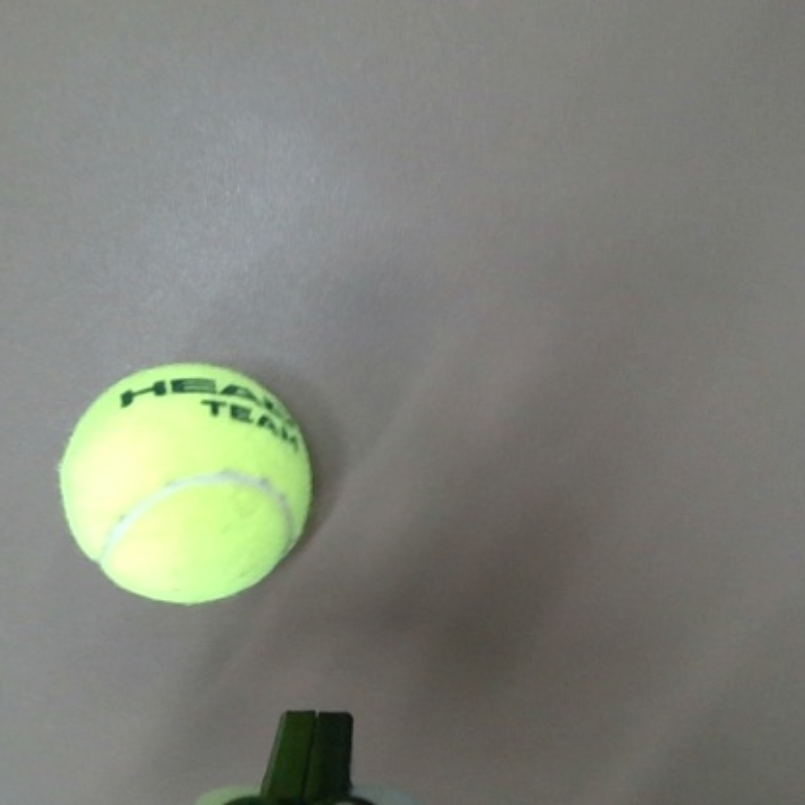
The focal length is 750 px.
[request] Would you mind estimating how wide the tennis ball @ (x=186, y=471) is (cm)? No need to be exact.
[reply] approximately 6 centimeters
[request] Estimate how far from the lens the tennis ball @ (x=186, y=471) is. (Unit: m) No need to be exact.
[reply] approximately 0.18 meters
